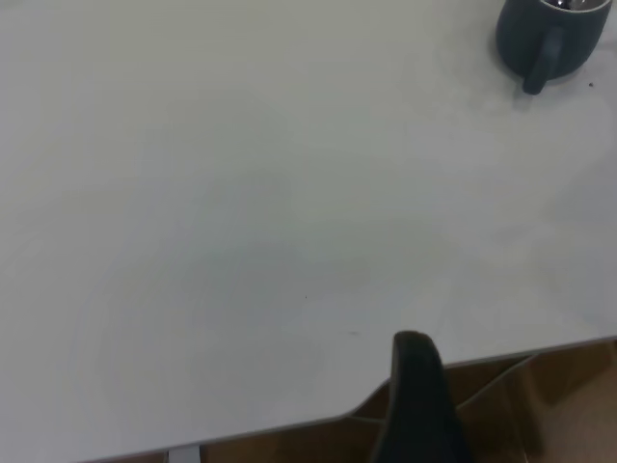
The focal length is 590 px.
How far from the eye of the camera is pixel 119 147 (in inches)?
21.48

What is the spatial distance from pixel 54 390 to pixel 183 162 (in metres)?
0.218

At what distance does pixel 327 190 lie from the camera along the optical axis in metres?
0.527

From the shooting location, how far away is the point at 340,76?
0.581 metres

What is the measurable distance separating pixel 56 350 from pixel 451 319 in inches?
12.34

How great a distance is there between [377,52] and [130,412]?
0.403m

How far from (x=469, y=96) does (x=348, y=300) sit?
9.41 inches

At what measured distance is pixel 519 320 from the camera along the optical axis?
0.477 m

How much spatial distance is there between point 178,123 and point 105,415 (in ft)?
0.873

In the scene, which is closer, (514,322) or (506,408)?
(514,322)

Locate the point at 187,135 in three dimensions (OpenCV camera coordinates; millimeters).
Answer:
(-119, -96, 552)

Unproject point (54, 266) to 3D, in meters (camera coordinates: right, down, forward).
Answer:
(-0.217, 0.023, 0.496)

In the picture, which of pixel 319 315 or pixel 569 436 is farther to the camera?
pixel 569 436

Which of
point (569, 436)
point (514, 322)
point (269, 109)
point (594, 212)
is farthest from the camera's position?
point (569, 436)

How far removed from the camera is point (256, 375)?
45.8 cm

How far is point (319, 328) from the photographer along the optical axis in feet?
1.554

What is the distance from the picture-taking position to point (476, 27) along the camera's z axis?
0.608 m

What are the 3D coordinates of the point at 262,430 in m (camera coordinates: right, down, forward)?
(-0.039, 0.143, 0.442)

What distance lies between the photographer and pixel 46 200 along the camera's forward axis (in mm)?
522

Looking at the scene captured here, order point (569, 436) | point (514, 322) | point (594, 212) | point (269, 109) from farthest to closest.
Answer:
point (569, 436)
point (269, 109)
point (594, 212)
point (514, 322)

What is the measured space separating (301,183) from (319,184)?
0.054ft

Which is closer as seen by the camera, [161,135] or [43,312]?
[43,312]

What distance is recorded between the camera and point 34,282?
490 mm
